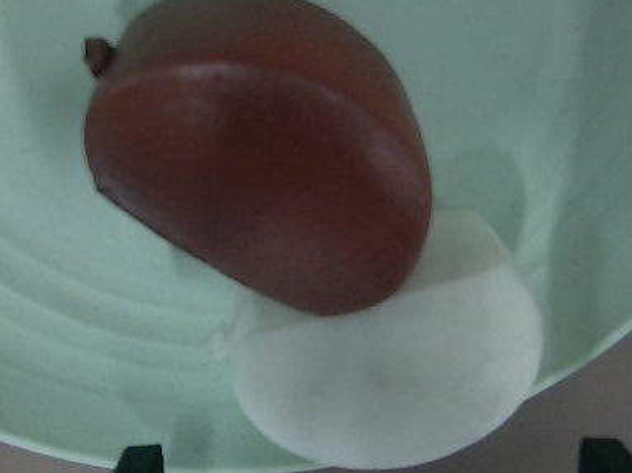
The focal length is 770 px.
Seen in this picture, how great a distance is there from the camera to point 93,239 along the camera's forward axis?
0.16 meters

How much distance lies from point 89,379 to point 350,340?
0.208ft

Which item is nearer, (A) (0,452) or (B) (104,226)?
(B) (104,226)

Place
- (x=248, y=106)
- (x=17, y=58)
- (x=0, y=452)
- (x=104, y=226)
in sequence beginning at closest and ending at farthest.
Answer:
(x=248, y=106) < (x=17, y=58) < (x=104, y=226) < (x=0, y=452)

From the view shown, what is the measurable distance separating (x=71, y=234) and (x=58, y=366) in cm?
3.0

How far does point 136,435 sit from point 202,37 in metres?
0.10

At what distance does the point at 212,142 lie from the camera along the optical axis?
11.5cm

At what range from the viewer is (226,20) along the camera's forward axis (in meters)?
0.12

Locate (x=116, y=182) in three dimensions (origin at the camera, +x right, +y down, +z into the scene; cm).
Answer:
(-3.1, -0.8, 11.8)

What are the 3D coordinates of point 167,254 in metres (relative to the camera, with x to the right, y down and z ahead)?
(-0.032, 0.004, 0.166)

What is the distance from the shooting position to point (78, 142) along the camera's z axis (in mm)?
149

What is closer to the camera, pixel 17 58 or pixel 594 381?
pixel 17 58

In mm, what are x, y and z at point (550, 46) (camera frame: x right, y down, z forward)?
(47, -38, 151)

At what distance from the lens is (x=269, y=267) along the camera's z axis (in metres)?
0.13

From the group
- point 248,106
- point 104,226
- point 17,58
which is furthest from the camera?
point 104,226

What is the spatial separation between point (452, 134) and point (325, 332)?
5.1cm

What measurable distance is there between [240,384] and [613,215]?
87 mm

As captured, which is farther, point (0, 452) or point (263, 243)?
point (0, 452)

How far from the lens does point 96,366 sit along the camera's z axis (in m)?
0.17

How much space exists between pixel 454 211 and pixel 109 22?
0.08 meters

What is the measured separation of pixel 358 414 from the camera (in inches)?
5.92

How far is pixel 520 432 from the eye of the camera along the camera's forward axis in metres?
0.23

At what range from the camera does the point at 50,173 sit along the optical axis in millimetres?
152
